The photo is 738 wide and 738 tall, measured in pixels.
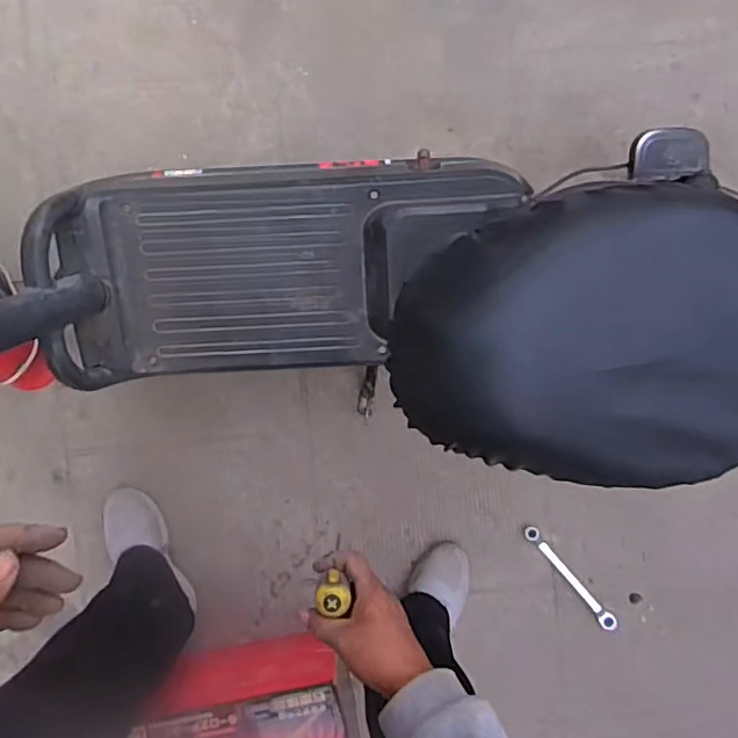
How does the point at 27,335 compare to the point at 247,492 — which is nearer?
the point at 27,335

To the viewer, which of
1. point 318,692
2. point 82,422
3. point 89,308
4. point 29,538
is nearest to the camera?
point 29,538

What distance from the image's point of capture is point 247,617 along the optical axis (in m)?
1.082

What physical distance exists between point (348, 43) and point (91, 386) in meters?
0.692

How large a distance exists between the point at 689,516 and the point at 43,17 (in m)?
1.365

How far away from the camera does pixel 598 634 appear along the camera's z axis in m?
1.122

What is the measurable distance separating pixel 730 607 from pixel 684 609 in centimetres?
9.9

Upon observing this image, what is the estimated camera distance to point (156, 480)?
107.0 centimetres

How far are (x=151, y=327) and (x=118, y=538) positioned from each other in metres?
0.406

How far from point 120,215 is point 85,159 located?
0.355m

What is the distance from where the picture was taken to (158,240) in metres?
0.785

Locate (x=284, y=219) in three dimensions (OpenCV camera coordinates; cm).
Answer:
(-10.1, -18.0, 78.4)

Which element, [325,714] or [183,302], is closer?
[183,302]

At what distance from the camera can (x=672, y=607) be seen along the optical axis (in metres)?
1.157

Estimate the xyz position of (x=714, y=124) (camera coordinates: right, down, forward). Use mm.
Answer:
(593, -420, 1118)

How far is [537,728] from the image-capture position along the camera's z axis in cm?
112.9

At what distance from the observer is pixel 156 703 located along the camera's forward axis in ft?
2.884

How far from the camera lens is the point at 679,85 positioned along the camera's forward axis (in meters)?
1.129

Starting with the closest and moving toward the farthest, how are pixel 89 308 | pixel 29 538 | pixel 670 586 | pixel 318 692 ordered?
1. pixel 29 538
2. pixel 89 308
3. pixel 318 692
4. pixel 670 586

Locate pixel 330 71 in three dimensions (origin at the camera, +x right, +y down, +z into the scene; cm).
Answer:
(-6.4, -49.0, 107.1)

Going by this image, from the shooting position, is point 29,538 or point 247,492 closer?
point 29,538

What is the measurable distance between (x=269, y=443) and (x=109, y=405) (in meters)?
0.262

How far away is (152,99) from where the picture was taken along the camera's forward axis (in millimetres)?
1053
